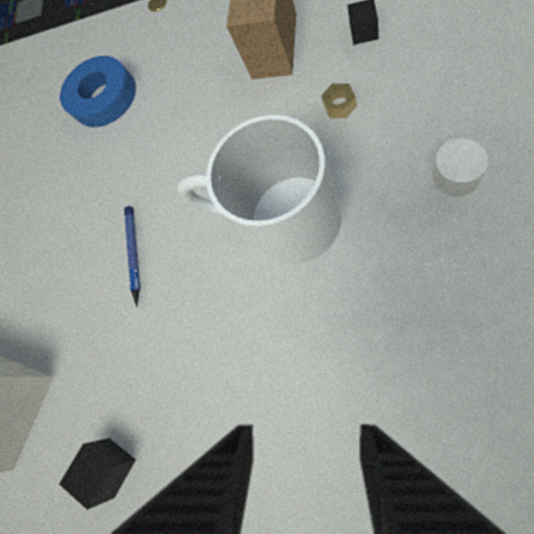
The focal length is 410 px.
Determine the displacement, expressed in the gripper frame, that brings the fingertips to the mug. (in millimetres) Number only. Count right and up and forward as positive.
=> (-29, 63, 232)
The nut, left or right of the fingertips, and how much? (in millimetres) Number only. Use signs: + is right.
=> 29
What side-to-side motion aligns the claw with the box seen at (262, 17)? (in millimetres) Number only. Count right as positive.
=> -34
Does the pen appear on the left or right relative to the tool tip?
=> left
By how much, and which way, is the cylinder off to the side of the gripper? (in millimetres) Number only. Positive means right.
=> 109
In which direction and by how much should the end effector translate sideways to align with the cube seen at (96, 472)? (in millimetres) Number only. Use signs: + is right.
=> -136
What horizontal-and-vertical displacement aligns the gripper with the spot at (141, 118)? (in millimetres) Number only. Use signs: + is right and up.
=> (-160, 128)
